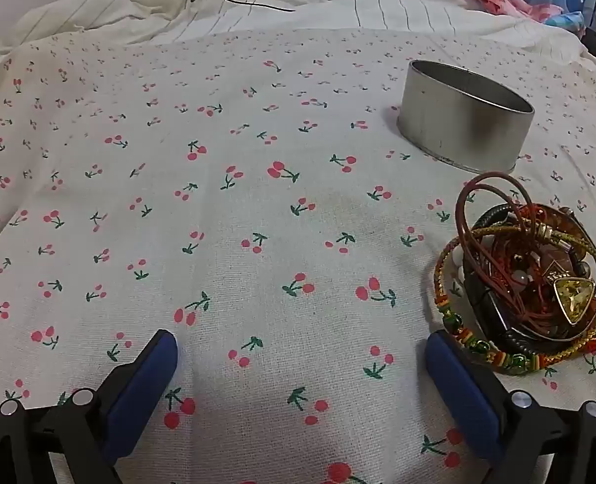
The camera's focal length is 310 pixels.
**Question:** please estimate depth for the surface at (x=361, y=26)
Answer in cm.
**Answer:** 47 centimeters

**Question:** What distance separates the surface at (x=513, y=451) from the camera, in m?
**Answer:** 0.04 meters

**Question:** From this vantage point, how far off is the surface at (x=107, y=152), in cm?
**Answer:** 18 centimeters

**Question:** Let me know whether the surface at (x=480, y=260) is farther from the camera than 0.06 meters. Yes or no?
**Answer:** Yes

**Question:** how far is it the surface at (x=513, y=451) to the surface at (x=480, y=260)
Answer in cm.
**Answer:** 8 centimeters

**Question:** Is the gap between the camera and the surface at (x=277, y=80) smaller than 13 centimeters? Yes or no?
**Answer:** No

